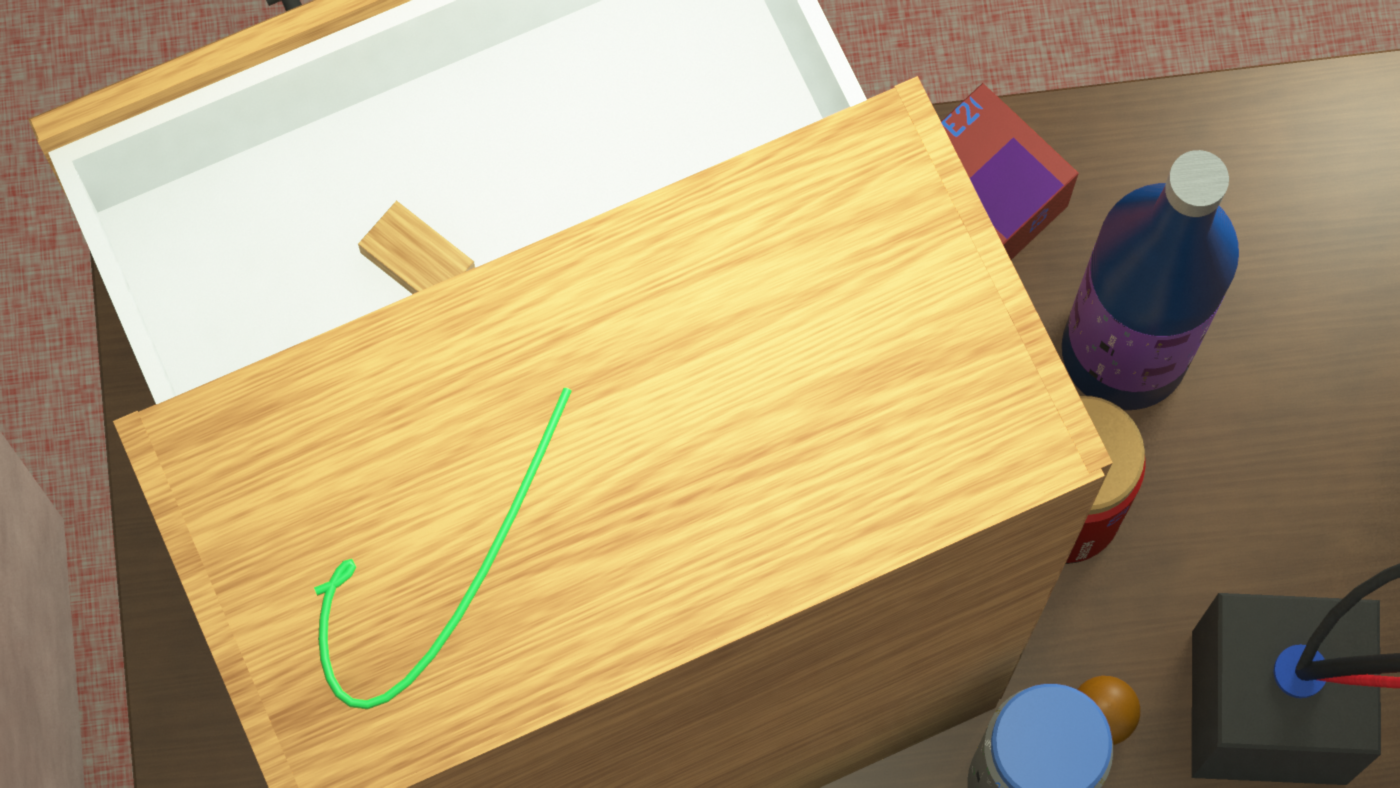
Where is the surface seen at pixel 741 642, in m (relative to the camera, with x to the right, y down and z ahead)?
(0.018, 0.105, 1.459)

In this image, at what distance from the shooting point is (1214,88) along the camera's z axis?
2.083 metres

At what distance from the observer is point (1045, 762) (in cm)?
182.8

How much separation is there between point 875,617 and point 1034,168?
1.735ft

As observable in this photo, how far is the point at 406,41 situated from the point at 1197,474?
2.118 feet

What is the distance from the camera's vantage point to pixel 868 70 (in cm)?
289.9

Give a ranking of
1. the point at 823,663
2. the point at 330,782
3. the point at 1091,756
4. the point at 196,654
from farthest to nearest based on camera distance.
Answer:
1. the point at 196,654
2. the point at 1091,756
3. the point at 823,663
4. the point at 330,782

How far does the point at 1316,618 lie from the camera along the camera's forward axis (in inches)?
74.29

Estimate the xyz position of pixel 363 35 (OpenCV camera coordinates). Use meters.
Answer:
(-0.151, -0.161, 1.554)

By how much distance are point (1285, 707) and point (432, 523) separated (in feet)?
1.992

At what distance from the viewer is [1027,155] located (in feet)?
6.583

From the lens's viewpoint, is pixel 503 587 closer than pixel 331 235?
Yes

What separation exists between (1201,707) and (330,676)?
0.665 meters

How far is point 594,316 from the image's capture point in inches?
58.55

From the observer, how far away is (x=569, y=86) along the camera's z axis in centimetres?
162.4

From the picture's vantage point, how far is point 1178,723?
6.485ft

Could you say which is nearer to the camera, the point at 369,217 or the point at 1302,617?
the point at 369,217
